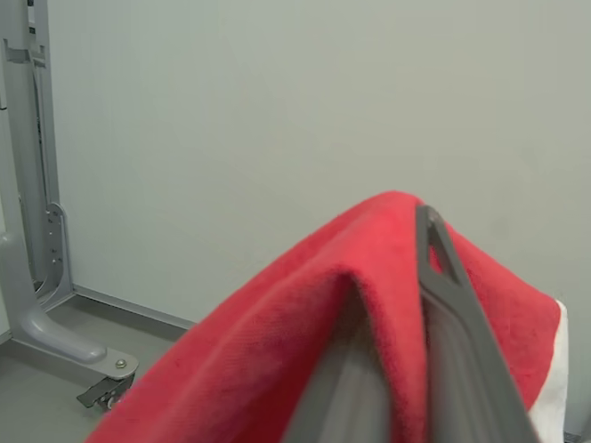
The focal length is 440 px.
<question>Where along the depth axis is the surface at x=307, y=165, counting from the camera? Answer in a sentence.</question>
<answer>It's about 650 millimeters away.</answer>
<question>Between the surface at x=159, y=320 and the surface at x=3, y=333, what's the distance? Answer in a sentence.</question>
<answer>That's roughly 255 millimeters.</answer>
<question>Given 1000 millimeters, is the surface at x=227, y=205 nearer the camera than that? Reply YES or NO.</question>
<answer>YES</answer>
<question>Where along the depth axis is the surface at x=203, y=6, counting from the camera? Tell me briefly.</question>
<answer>About 611 millimeters from the camera.</answer>
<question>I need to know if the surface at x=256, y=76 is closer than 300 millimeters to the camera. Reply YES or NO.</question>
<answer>NO</answer>
